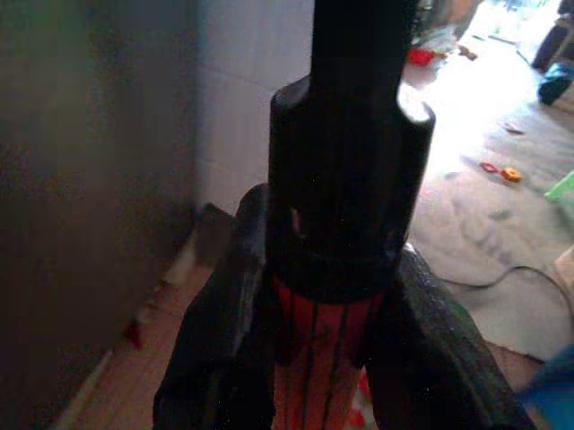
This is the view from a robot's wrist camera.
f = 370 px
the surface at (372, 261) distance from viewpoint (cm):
6.1
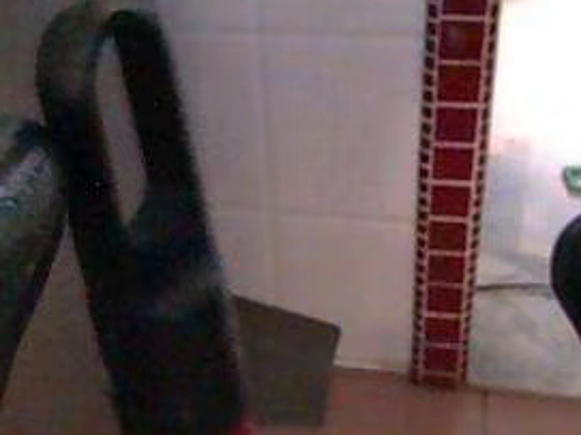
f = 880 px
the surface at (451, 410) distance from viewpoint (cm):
109.9
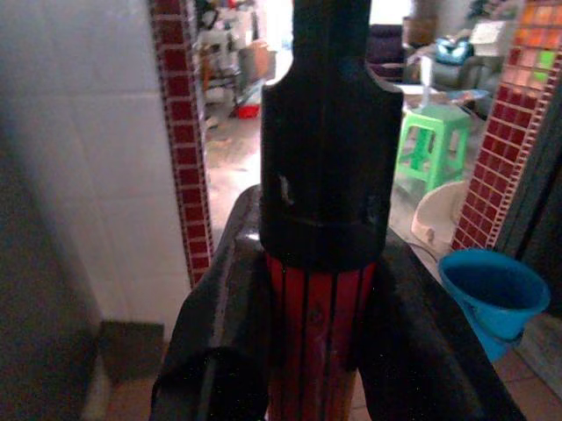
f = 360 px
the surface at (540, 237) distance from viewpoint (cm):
107.6
